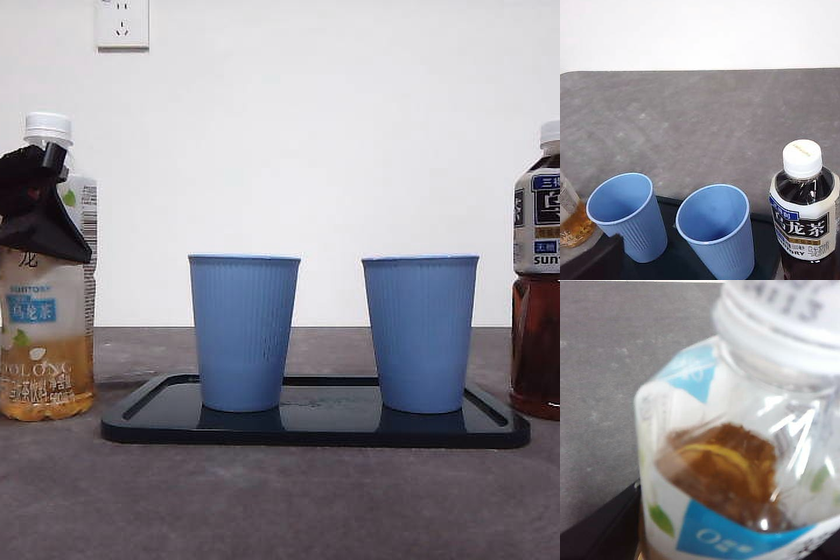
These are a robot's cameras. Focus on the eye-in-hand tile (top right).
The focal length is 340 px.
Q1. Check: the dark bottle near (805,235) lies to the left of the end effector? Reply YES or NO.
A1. NO

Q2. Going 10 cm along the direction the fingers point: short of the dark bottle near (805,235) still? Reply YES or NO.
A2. YES

